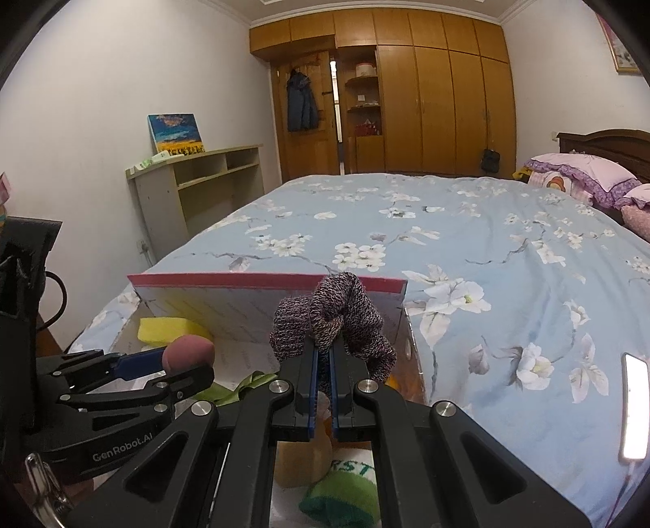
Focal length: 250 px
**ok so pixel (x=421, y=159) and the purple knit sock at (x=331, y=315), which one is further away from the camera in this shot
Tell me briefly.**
Pixel (x=421, y=159), it's more distant.

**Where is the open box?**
The open box is on the bed, in front of the gripper.

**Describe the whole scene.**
A black gripper holds a dark, knitted item above an open box of assorted objects on a bed with light blue floral bedding. Behind the bed are wooden wardrobes, a door with a dark jacket hanging on it, and a pale shelf unit with a colourful picture on top. Pillows lie near a dark wooden headboard on the right, and a lit white panel is at the right edge.

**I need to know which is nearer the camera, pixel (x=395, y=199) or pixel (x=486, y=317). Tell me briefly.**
Pixel (x=486, y=317) sits closer.

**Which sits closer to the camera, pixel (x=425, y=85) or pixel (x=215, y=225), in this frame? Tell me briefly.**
Pretty sure it's pixel (x=215, y=225).

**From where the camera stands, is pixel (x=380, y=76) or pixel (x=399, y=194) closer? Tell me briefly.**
Pixel (x=399, y=194) is in front.

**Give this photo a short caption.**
Robot gripper holding a knitted item in a bedroom

